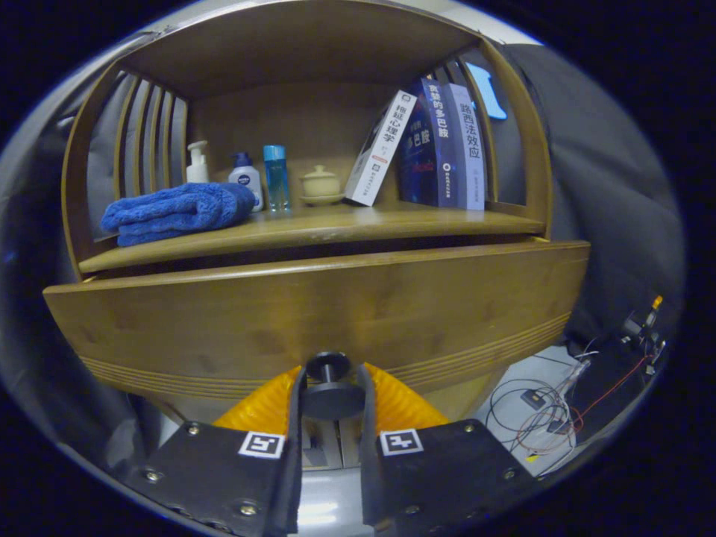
Checking point 429,303 against the counter @ 315,227, the one with less depth is point 429,303.
Of the two, point 359,360 and point 317,397, the farther is point 359,360.
Of point 378,418 and point 187,303, the one in front from the camera's view is point 378,418.
From the lens, point 523,387 is about 67.0 cm away.
The drawer @ 315,314 sits 12.9 cm from the camera.
Point 211,311 lies at roughly 11.4 cm from the camera.
Straight-line distance, the counter @ 315,227 to point 317,397: 13.5 cm.
